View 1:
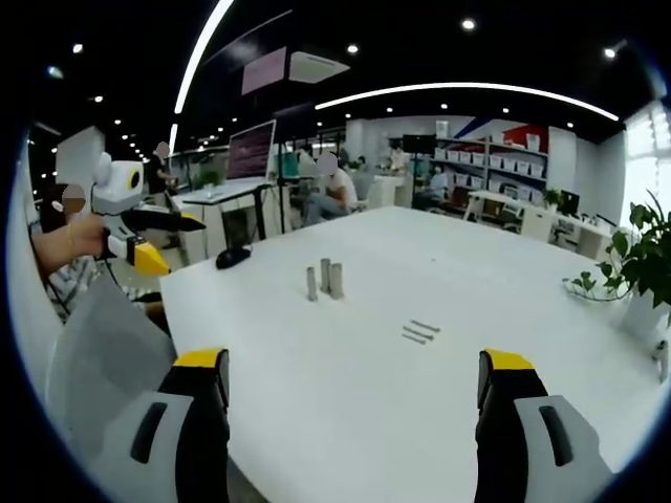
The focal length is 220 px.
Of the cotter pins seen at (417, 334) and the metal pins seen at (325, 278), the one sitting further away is the metal pins.
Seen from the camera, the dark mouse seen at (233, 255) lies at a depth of 52cm.
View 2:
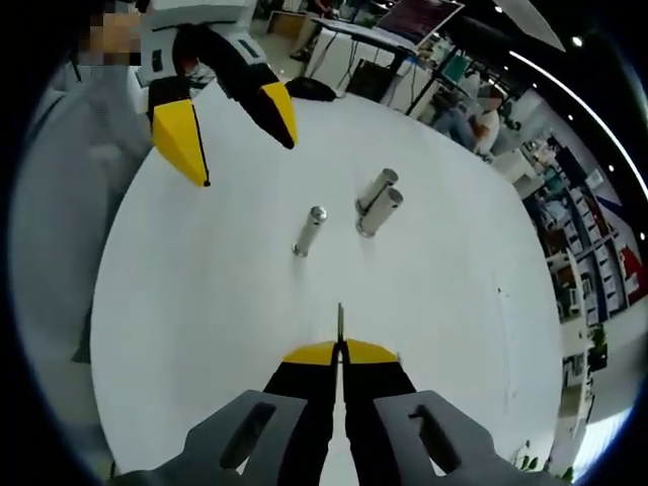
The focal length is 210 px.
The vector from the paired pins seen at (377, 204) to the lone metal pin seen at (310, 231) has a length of 8cm.
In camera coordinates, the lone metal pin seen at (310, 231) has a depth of 17cm.
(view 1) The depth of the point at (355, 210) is 252cm.
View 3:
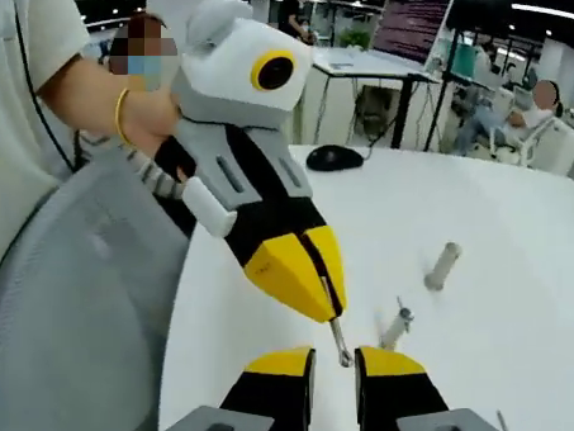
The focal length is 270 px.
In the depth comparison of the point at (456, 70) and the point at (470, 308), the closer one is the point at (470, 308).
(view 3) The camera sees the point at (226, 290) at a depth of 28cm.
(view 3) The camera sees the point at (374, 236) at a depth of 35cm.
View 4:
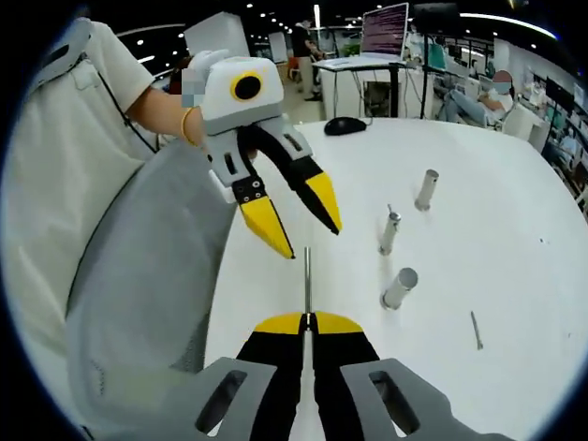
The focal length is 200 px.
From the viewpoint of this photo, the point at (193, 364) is 22cm away.
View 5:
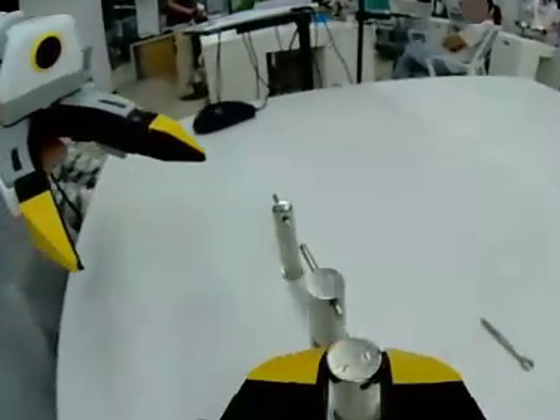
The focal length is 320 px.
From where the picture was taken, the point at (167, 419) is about 16cm away.
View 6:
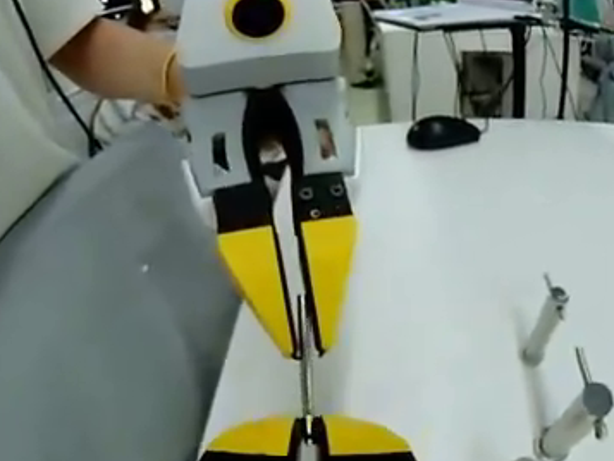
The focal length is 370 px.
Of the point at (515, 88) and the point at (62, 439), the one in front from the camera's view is the point at (62, 439).
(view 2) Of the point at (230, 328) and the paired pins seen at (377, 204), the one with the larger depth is the paired pins seen at (377, 204).
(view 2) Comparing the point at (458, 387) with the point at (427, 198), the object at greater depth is the point at (427, 198).
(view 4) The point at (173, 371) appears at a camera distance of 18cm.
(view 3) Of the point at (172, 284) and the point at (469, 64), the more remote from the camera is the point at (469, 64).
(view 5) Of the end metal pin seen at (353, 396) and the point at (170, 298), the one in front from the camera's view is the end metal pin seen at (353, 396).
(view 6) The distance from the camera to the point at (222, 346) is 30cm.
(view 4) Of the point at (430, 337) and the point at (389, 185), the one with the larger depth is the point at (389, 185).
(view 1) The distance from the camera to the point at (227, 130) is 437cm.
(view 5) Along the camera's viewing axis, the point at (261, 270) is 25cm out.
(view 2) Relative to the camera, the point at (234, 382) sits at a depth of 13cm.
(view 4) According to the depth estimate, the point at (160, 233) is 23cm from the camera.
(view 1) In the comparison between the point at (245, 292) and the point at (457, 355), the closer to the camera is the point at (457, 355).
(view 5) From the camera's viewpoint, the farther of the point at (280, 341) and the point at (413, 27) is the point at (413, 27).
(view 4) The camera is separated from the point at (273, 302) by 21cm.
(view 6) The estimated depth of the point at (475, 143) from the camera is 47cm.
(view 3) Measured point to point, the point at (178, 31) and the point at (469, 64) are 188cm apart.
